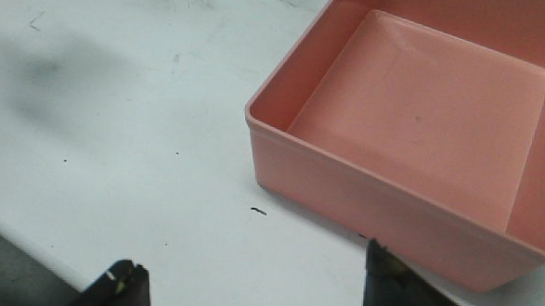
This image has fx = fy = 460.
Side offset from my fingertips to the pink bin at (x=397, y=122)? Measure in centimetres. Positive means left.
-15.2
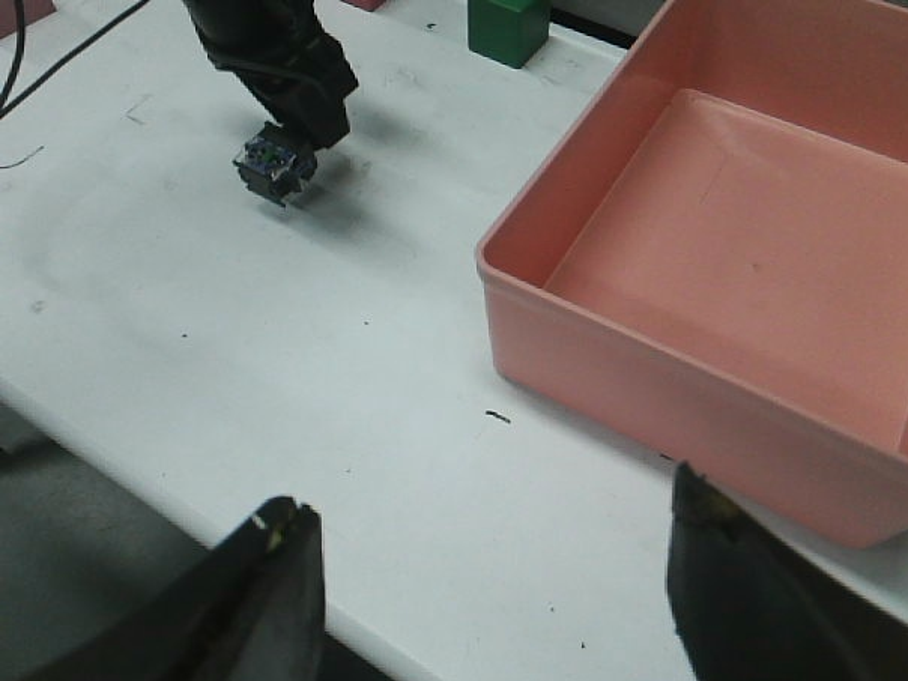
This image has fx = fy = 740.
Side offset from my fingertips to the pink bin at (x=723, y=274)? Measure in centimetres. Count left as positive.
-15.1
